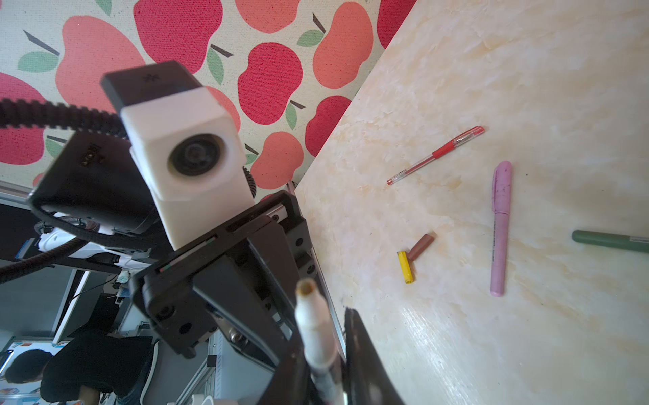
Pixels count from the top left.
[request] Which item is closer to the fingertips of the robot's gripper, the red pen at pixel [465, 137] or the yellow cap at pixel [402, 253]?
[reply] the yellow cap
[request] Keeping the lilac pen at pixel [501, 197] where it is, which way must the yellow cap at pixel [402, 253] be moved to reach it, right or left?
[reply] right
